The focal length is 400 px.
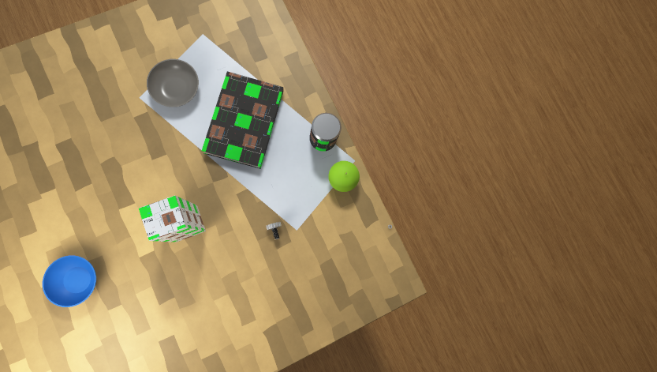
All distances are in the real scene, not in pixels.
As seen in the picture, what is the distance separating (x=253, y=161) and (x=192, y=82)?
0.276 meters

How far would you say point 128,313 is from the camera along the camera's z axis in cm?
97.9

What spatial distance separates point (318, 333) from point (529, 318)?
4.011 ft

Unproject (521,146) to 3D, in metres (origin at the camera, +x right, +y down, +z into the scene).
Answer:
(0.921, -0.188, 1.908)

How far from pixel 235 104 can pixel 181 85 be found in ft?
0.521

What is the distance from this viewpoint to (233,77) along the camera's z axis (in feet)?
3.492

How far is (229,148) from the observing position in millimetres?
1034

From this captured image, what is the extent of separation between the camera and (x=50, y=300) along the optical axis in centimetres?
93.0

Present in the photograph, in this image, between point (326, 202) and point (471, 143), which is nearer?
point (326, 202)

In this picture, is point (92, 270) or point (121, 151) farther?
point (121, 151)

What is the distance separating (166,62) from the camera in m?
1.051

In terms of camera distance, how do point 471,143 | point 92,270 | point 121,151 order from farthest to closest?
point 471,143, point 121,151, point 92,270

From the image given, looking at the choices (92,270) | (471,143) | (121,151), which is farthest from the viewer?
(471,143)

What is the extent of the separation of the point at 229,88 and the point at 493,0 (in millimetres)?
1599

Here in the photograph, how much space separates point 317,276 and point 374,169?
0.876 metres

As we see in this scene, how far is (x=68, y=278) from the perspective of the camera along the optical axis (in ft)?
3.194

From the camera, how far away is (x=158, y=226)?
0.820m

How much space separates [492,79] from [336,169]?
1.305m

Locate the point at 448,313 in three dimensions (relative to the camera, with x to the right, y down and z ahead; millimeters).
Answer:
(525, 560, 1754)

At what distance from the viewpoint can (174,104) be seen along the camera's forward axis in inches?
41.34

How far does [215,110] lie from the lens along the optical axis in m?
1.046

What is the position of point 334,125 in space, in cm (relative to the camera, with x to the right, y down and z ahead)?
(1.3, -15.0, 98.6)

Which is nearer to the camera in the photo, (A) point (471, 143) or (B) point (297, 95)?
(B) point (297, 95)
